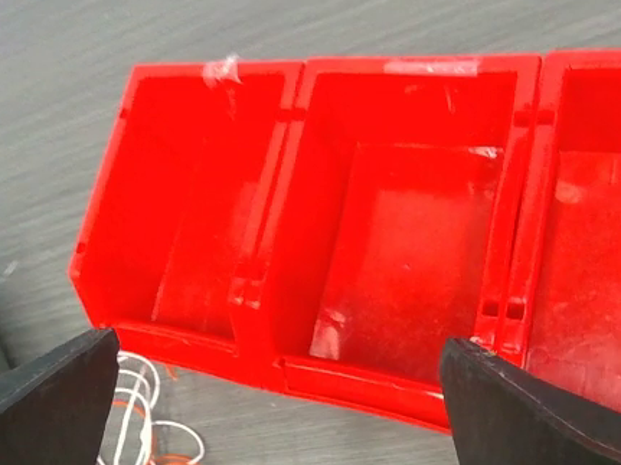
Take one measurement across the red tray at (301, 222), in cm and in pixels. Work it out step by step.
Real span ≈ 17.9 cm
Edge pixels: (404, 419), (422, 58)
Apparent span = √((422 - 404)² + (419 - 58)²) = 361 px
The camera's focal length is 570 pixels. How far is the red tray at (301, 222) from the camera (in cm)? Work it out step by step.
Depth = focal length × real span / apparent span = 570 × 17.9 / 361 = 28.3 cm
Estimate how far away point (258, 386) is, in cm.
31.8
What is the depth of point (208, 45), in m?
0.444
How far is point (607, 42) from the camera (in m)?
0.326
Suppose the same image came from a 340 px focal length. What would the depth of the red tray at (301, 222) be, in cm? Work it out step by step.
Depth = focal length × real span / apparent span = 340 × 17.9 / 361 = 16.9 cm
